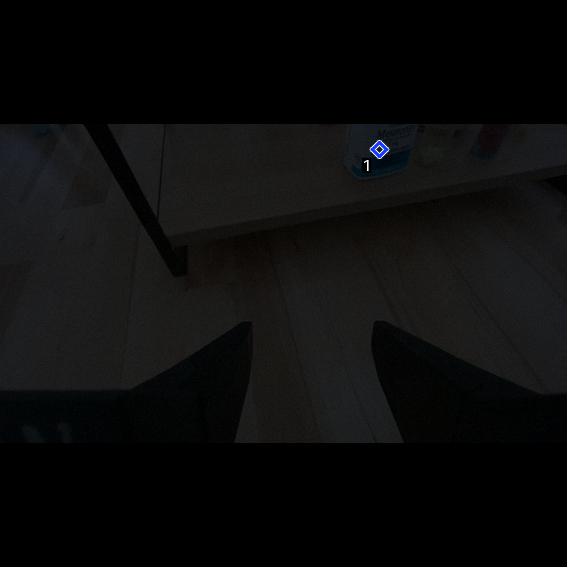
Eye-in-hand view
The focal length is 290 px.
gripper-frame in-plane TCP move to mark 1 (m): right by 0.057, up by 0.075
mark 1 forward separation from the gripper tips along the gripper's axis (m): 0.147
